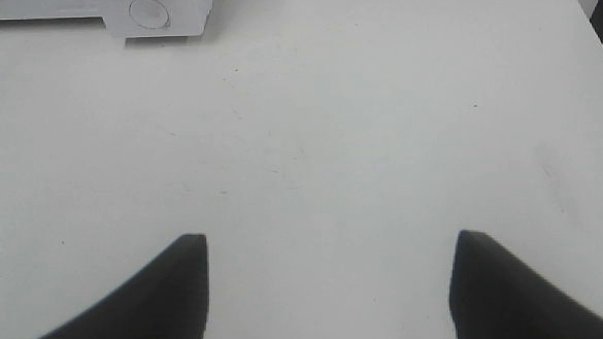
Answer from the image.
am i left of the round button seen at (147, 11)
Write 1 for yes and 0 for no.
0

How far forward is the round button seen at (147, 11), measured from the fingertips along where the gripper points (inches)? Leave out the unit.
15.8

